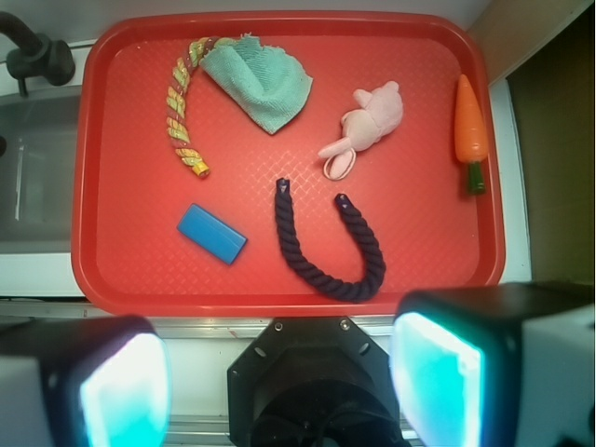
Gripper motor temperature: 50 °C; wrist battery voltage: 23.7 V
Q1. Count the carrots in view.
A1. There is one carrot.

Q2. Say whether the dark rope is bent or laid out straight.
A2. The dark rope is bent into a U shape.

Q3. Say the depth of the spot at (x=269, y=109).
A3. 27.9 cm

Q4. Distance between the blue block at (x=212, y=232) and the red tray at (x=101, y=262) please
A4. 11.5 cm

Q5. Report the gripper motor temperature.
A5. 50 °C

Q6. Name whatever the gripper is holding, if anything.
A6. Nothing

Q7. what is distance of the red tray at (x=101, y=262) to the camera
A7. 28.7 cm

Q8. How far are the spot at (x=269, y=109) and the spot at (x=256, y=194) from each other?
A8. 7.8 cm

